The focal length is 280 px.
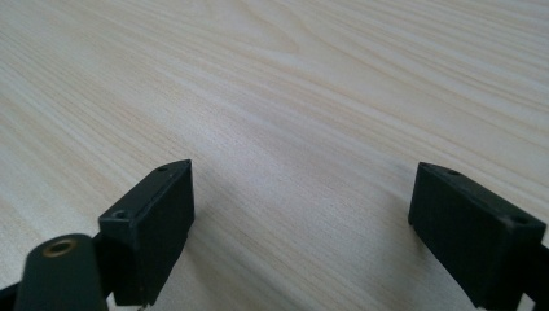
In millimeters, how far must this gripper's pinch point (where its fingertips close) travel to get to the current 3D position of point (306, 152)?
11

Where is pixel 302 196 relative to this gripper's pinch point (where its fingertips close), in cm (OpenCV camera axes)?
(0.2, 0.9, -0.3)

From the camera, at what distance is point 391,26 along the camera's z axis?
157 millimetres

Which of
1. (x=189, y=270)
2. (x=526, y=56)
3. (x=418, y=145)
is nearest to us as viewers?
(x=189, y=270)

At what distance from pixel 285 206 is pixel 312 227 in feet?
0.041

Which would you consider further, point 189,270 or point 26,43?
point 26,43

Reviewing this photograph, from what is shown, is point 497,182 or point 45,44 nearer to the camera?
point 497,182

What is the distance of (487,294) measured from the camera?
2.44 inches

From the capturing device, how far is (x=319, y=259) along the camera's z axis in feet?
0.323

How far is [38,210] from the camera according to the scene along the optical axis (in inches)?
4.14

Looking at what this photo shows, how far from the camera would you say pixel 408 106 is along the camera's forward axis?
13.0 cm

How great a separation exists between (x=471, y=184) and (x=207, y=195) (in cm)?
8.5

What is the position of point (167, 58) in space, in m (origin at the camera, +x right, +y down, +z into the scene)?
(-0.054, -0.049, 0.143)

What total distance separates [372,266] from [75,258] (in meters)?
0.087

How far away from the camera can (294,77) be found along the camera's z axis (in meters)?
0.138

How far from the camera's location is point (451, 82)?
0.137 metres

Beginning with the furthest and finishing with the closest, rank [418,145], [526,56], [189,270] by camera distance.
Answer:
[526,56] → [418,145] → [189,270]

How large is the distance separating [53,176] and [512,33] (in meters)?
0.235

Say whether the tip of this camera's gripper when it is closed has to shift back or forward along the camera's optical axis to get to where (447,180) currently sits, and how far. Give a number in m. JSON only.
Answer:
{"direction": "back", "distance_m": 0.038}

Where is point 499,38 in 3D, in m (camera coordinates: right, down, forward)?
(0.122, -0.064, 0.152)

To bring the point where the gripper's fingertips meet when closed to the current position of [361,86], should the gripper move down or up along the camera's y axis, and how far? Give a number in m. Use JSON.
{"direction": "up", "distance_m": 0.040}

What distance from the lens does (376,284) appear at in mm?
95

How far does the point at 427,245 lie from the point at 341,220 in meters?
0.030

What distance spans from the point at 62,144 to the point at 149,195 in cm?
8.2

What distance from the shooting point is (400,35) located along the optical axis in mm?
153

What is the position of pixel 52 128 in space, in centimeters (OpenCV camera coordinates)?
(-9.7, -1.2, 12.2)

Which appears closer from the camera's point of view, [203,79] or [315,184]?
[315,184]
